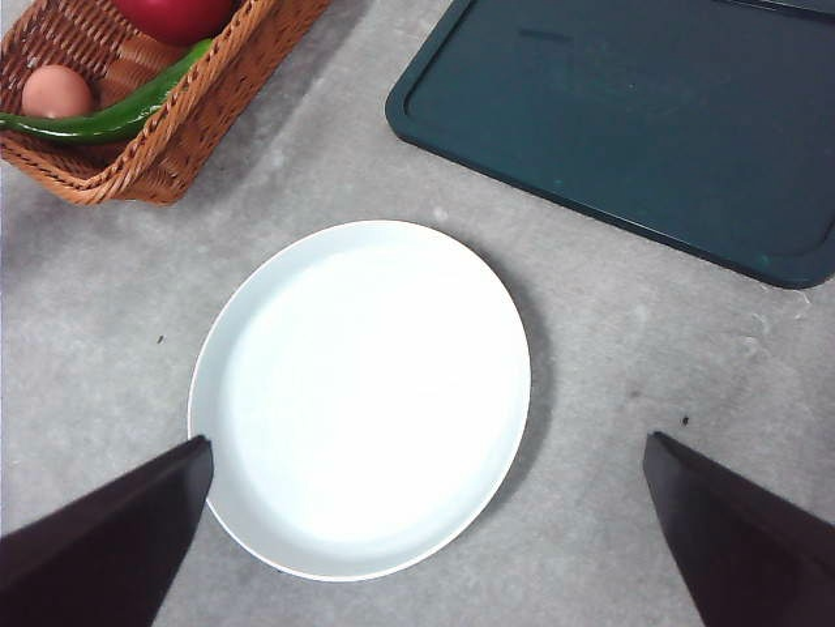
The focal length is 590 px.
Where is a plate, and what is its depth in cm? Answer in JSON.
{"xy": [359, 399], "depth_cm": 31.2}
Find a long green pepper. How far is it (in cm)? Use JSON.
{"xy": [111, 118], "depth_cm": 39.9}
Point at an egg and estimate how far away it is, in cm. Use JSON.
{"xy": [56, 92], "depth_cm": 41.6}
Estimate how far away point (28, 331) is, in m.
0.401
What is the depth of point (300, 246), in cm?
33.9
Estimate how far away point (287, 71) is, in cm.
42.1
